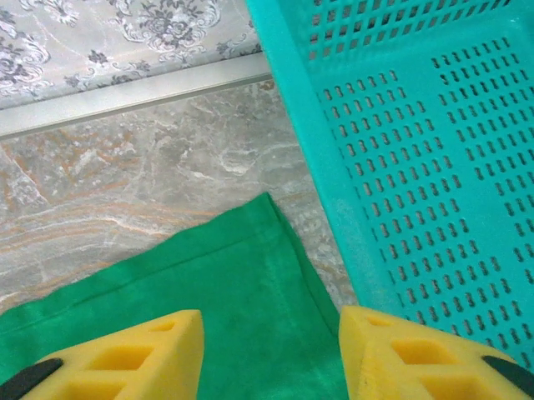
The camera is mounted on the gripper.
Suppose a robot drags the basket at 409,93 a little to the right. Relative to the image, is that away from the centre or toward the centre?
[A] away from the centre
[B] toward the centre
Answer: [A] away from the centre
Which vertical edge of the picture, right or left, is nearest to the basket at 409,93?
[A] right
[B] left
Answer: [A] right
